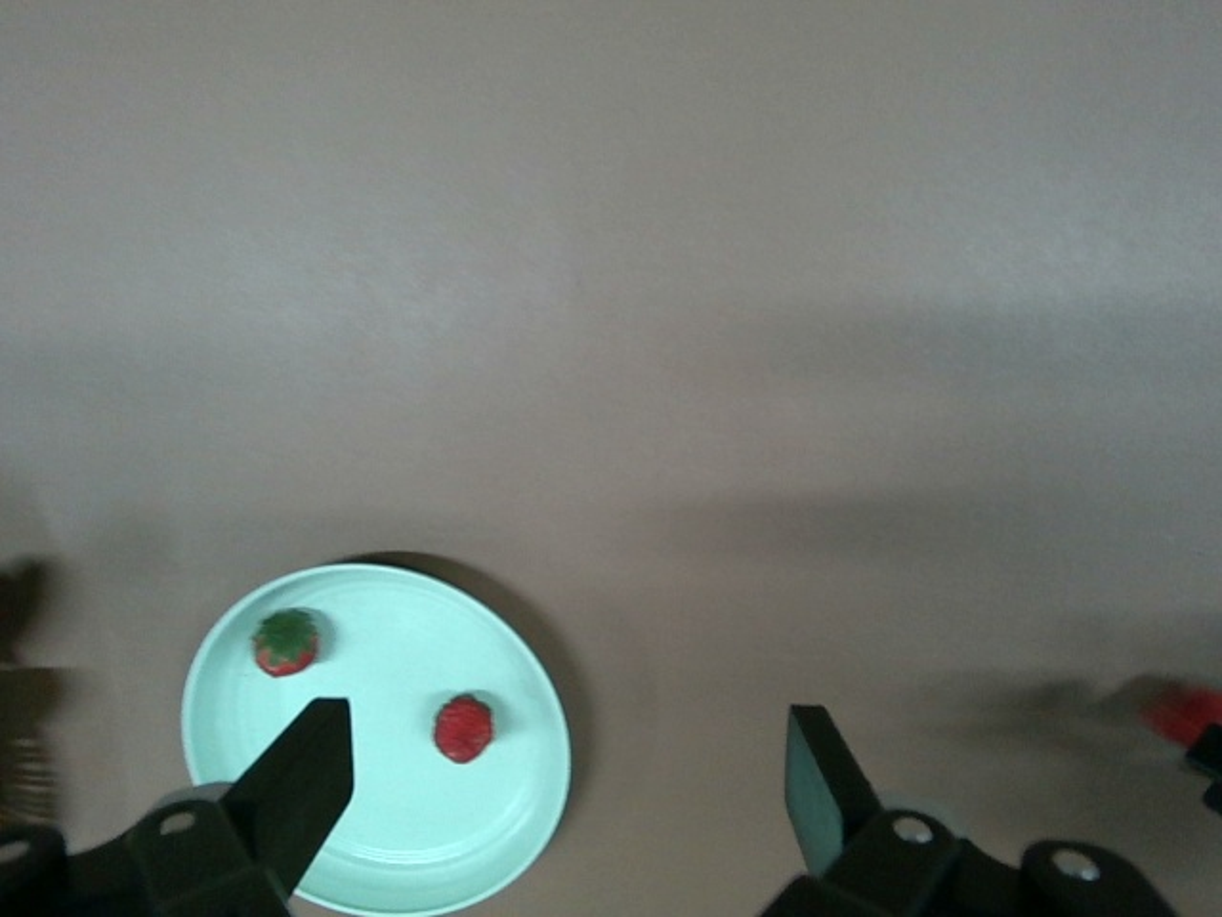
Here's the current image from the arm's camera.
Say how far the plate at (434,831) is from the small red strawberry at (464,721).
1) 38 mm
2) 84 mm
2
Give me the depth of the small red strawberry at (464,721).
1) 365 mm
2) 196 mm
1
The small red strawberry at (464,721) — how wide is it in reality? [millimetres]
29 mm
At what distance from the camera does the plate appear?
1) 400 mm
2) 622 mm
1
